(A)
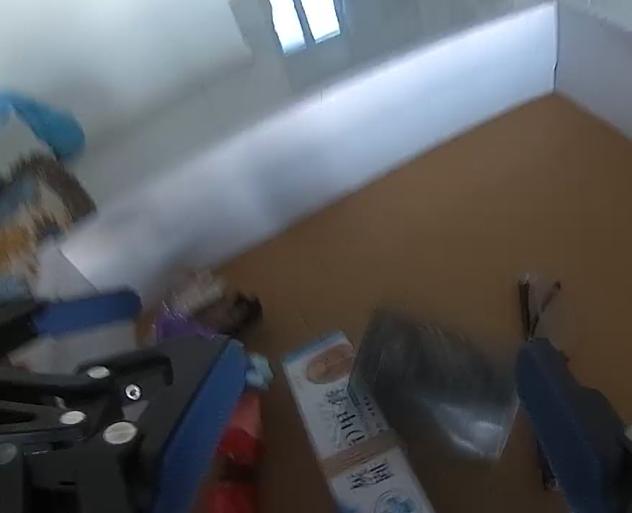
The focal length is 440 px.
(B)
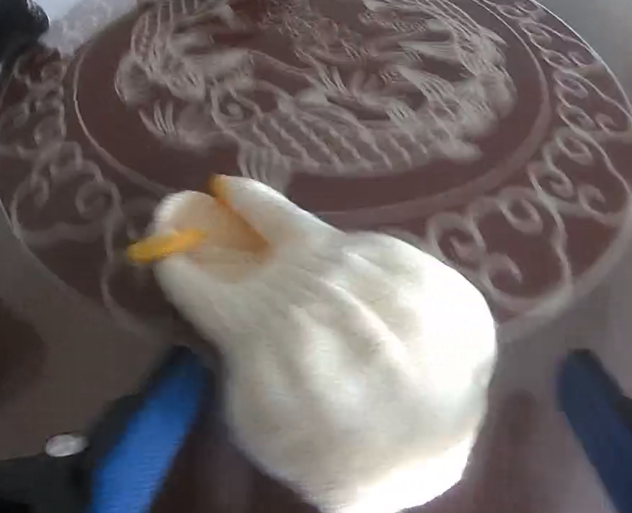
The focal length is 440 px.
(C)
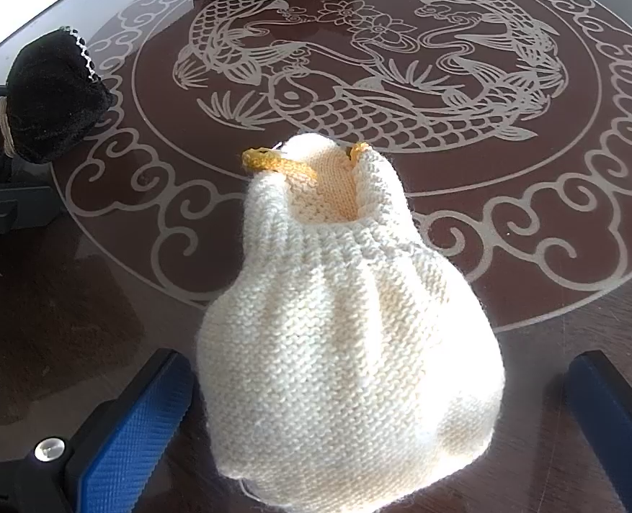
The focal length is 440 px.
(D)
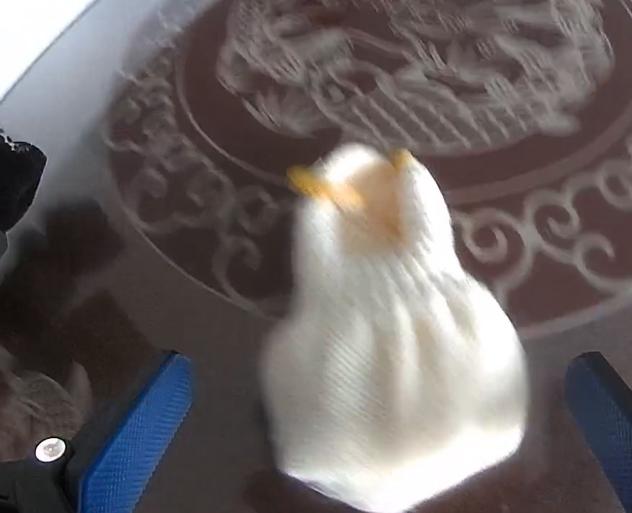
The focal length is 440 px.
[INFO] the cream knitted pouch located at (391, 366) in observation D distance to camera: 9cm
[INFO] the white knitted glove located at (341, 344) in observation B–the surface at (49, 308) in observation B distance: 10cm
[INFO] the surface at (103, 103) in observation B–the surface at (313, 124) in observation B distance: 10cm
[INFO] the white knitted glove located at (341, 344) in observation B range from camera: 10cm
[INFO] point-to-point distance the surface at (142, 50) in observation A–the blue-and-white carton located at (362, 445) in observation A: 187cm
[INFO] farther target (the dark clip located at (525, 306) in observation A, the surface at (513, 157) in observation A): The surface at (513, 157) in observation A
